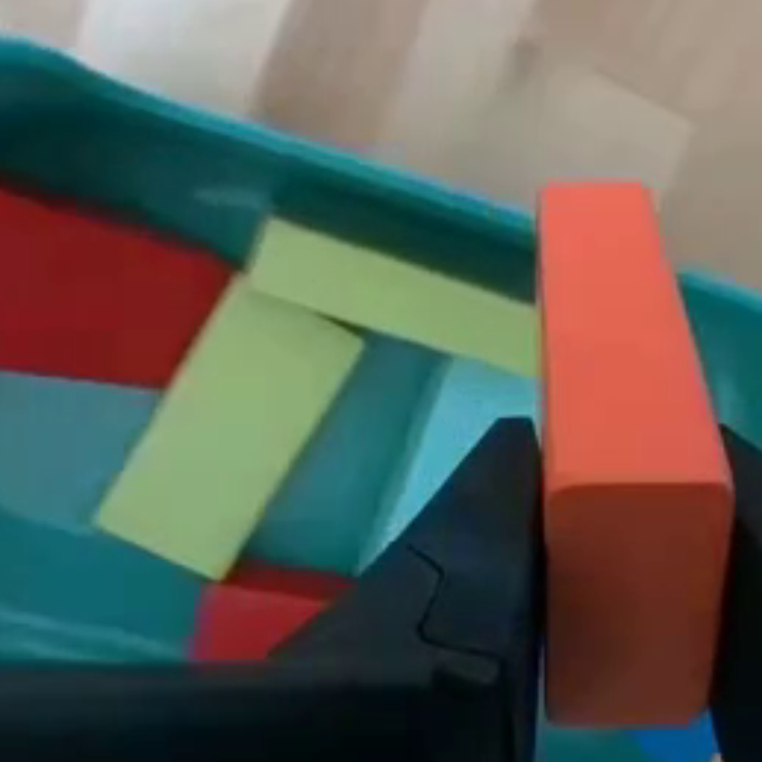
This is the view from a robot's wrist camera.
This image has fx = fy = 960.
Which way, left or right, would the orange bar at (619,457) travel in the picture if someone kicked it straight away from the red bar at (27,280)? Right.
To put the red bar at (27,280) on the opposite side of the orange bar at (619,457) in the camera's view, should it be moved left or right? Right.
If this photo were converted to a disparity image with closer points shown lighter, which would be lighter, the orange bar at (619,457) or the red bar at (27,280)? The orange bar.
